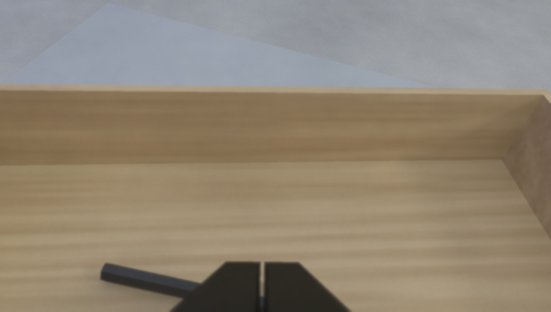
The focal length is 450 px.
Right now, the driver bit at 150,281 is 0.031 m from the gripper tips.
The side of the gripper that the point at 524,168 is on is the right.
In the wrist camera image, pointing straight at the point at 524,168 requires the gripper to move up.
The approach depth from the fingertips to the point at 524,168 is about 0.052 m.
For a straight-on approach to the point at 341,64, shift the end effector 0.035 m right and 0.049 m up.
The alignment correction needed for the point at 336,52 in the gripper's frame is 0.034 m right and 0.055 m up.
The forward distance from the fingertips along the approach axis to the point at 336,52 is 0.122 m.
